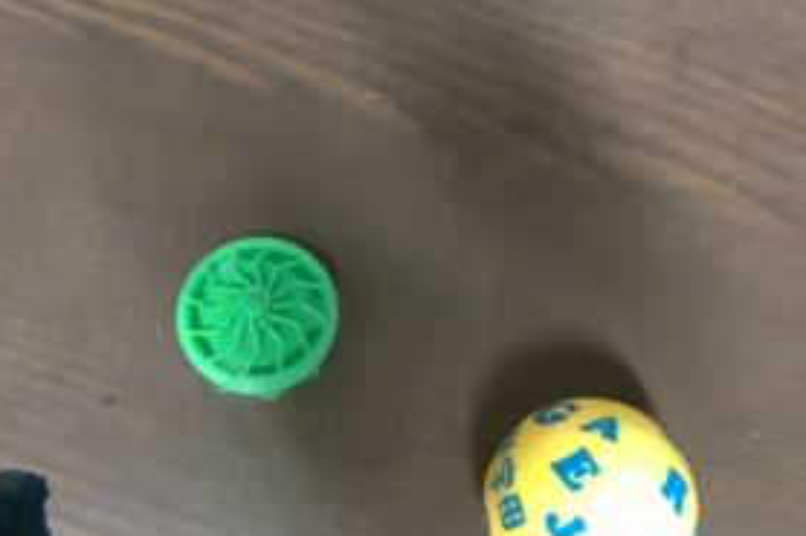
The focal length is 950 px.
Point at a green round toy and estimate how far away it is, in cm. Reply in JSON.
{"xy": [259, 302], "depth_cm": 30.8}
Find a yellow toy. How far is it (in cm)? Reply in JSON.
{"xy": [592, 496], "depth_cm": 26.5}
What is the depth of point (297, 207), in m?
0.350
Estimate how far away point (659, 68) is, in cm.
40.2
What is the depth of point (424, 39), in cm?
38.7
